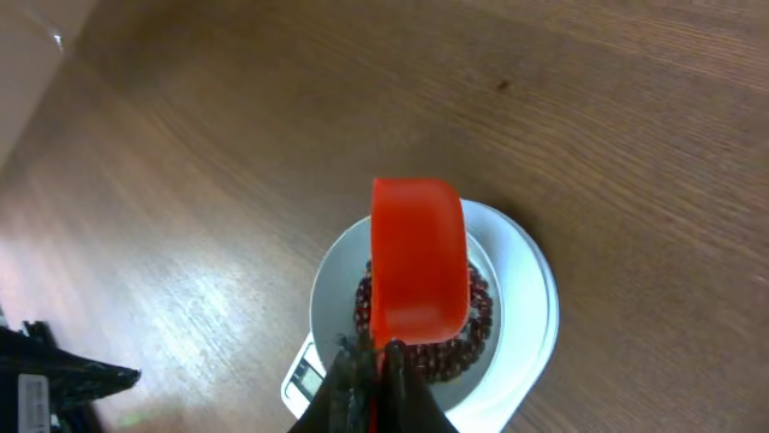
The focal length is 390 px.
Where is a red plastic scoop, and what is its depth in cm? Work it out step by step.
Position in the image: (421, 295)
Endpoints: (419, 179), (419, 343)
Apparent size = 343 - 179 = 164 px
True size ≈ 5.0 cm
Distance = focal length * true size / apparent size = 390 * 5.0 / 164 = 11.9 cm
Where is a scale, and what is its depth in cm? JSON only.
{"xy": [484, 410], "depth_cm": 24.9}
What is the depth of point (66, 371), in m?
0.188
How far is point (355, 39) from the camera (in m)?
0.405
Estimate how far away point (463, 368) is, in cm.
23.7
